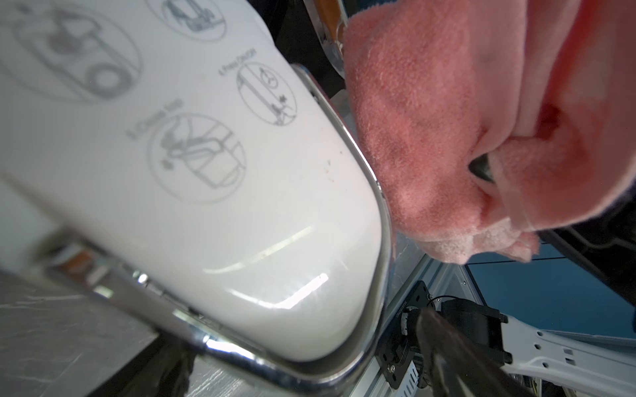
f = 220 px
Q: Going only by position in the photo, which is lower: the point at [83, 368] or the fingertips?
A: The point at [83, 368].
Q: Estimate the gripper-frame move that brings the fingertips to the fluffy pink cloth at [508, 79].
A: Right 0.078 m, up 0.087 m, forward 0.035 m.
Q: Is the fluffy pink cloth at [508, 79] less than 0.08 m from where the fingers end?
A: No.
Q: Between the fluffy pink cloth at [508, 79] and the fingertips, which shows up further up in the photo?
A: The fluffy pink cloth at [508, 79].
